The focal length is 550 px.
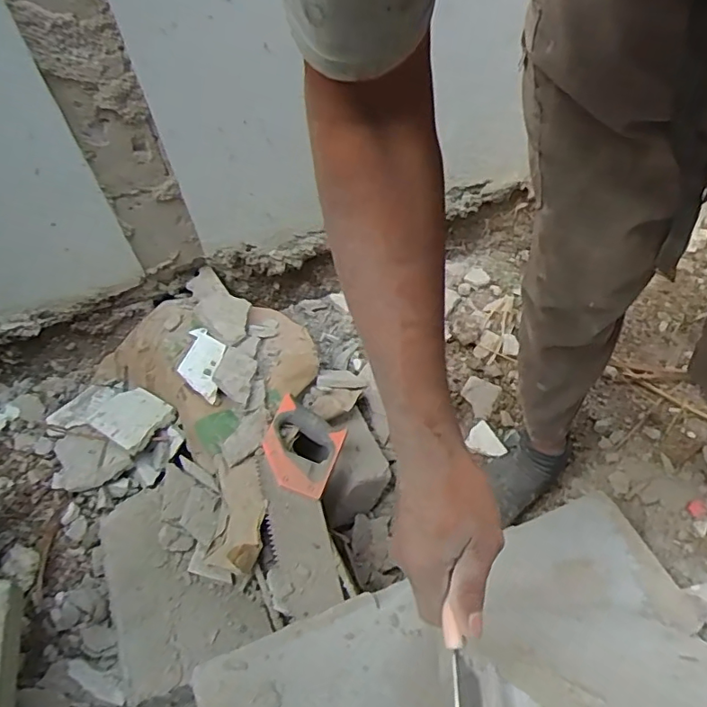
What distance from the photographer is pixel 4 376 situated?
982 mm

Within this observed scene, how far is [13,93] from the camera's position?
766mm

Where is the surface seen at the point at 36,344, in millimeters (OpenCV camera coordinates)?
(-553, -16, 958)

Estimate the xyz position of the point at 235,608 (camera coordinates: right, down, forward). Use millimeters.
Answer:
(-170, 367, 791)

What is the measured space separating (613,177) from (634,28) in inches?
4.67

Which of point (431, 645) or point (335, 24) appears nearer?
point (335, 24)

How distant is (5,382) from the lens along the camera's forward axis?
985 mm

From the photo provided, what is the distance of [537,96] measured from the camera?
0.489 m

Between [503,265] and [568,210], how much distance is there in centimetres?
65.3

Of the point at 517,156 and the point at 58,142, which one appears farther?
the point at 517,156

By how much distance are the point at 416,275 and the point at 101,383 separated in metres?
0.862

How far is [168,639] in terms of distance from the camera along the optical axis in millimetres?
735

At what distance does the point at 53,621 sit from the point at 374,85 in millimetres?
823

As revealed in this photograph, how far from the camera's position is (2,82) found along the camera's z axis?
0.734 meters

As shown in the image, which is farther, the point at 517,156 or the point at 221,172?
the point at 517,156

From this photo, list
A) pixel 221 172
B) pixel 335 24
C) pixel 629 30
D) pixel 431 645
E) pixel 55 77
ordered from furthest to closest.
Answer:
1. pixel 221 172
2. pixel 55 77
3. pixel 431 645
4. pixel 629 30
5. pixel 335 24

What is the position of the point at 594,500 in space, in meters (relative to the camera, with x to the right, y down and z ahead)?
(0.337, 0.206, 0.769)

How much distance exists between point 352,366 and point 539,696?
720 millimetres

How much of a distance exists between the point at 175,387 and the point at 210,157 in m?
0.372

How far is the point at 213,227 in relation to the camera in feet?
2.984

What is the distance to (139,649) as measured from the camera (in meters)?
0.718

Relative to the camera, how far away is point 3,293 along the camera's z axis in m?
0.959

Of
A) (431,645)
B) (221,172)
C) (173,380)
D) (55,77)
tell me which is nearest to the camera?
(431,645)
